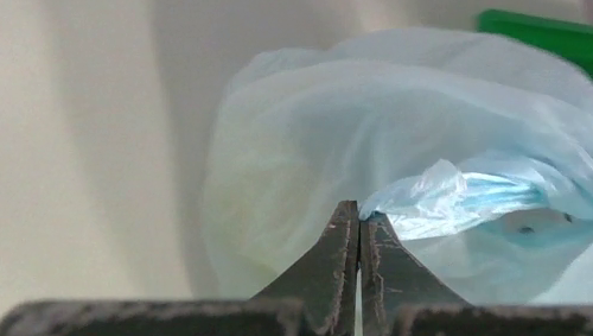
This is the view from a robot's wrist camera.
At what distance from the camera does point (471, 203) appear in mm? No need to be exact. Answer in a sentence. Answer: Point (471, 203) sits 159 mm from the camera.
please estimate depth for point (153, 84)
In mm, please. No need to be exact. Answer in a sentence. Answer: Point (153, 84) sits 305 mm from the camera.
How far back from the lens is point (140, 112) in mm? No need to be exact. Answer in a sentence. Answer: The estimated depth of point (140, 112) from the camera is 298 mm.
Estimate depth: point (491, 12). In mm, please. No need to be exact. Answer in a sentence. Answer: The distance from the camera to point (491, 12) comes out to 415 mm.
